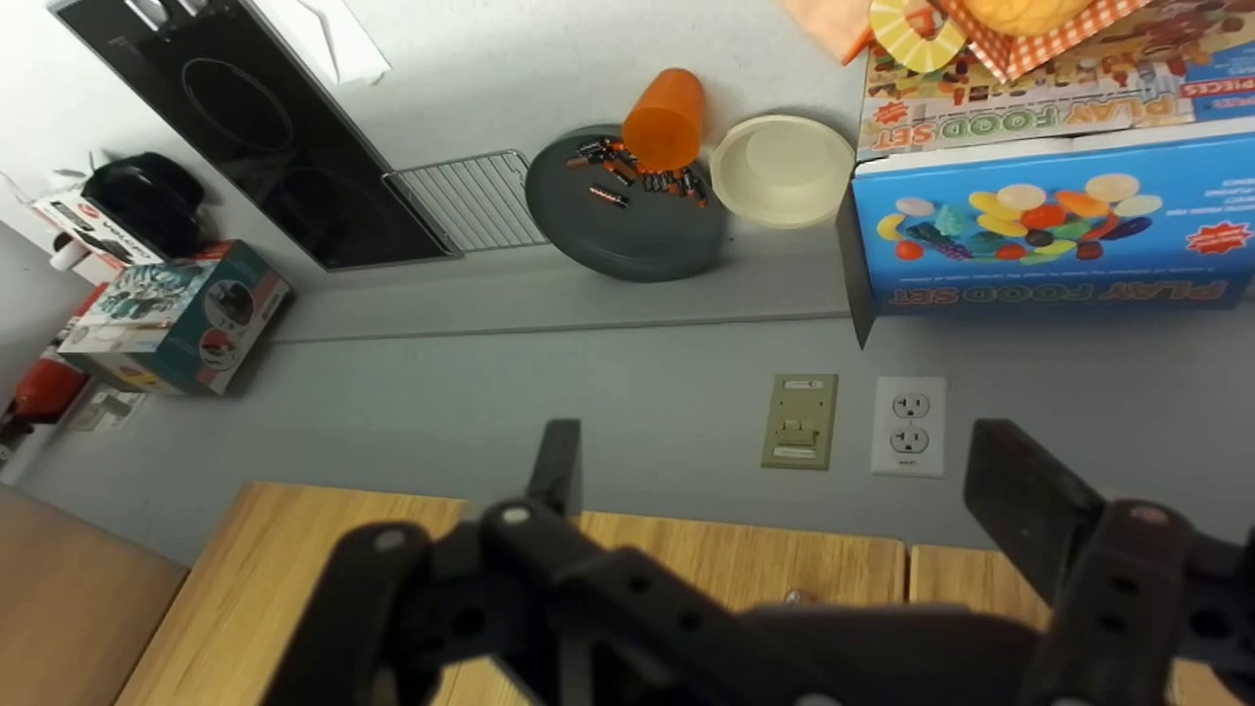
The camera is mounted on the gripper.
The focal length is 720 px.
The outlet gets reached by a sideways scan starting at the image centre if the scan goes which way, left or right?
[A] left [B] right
[B]
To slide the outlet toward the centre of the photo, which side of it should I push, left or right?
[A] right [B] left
[A]
